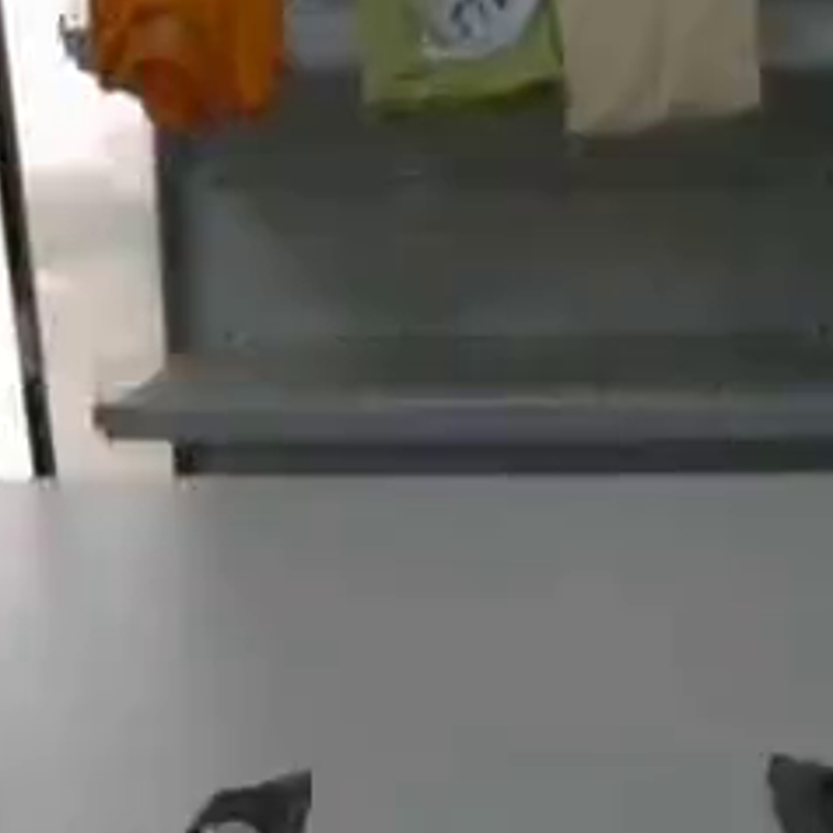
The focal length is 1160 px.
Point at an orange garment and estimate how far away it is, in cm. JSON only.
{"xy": [194, 29], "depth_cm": 108.0}
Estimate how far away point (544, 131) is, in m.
1.464
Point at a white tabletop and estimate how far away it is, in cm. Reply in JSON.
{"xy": [509, 642], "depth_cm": 42.7}
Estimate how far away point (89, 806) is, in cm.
31.7
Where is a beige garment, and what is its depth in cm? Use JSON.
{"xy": [659, 36], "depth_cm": 109.0}
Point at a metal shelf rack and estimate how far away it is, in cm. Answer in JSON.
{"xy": [544, 404], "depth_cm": 118.9}
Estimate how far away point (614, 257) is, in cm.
151.1
